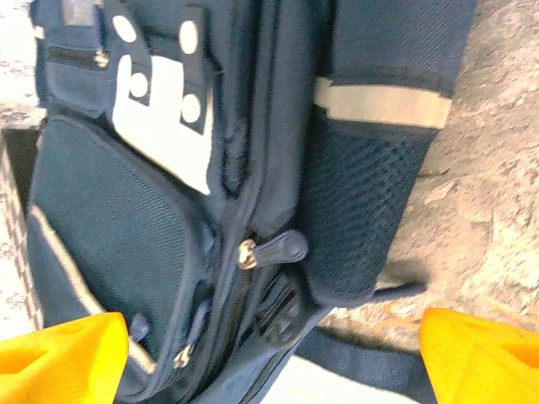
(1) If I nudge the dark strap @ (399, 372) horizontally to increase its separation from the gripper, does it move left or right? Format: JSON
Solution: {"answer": "right"}
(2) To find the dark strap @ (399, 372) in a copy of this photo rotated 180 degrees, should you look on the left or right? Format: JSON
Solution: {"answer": "left"}
